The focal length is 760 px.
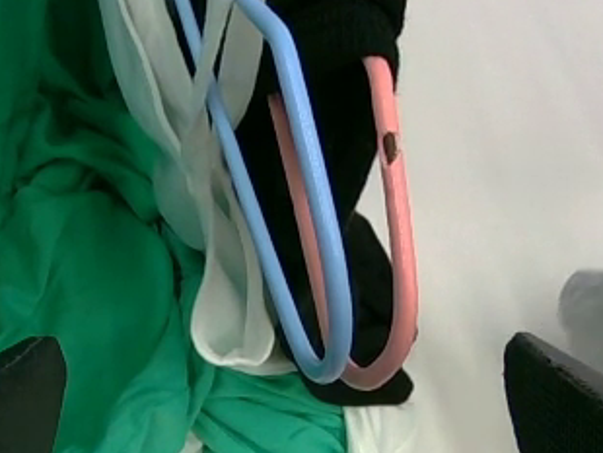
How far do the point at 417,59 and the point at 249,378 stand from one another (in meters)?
0.407

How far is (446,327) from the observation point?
525mm

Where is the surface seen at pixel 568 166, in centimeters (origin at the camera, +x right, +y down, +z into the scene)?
(23.1, -5.2, 66.7)

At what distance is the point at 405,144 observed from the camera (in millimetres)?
616

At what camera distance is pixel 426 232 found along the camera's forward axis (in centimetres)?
57.0

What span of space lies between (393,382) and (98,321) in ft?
0.541

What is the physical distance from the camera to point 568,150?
26.76 inches

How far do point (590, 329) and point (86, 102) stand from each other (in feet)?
1.161

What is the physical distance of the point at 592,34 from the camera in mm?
798

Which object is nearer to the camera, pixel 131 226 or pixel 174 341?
pixel 174 341

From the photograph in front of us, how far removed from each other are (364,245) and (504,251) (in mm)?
155

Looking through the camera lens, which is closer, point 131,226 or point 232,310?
point 232,310

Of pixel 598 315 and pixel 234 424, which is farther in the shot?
pixel 598 315

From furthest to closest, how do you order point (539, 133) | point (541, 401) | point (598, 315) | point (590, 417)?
point (539, 133) → point (598, 315) → point (541, 401) → point (590, 417)

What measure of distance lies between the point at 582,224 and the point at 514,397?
52.4 cm

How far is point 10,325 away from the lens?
32.6 centimetres

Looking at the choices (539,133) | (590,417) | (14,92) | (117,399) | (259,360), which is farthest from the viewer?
(539,133)

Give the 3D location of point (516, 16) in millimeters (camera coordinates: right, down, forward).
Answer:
(213, -209, 772)

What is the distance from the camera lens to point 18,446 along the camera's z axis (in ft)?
0.401

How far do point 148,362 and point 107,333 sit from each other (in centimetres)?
2.5

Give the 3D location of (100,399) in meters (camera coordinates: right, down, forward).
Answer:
(-0.087, 0.075, 0.322)

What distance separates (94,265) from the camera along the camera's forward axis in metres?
0.349

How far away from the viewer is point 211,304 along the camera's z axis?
274 mm
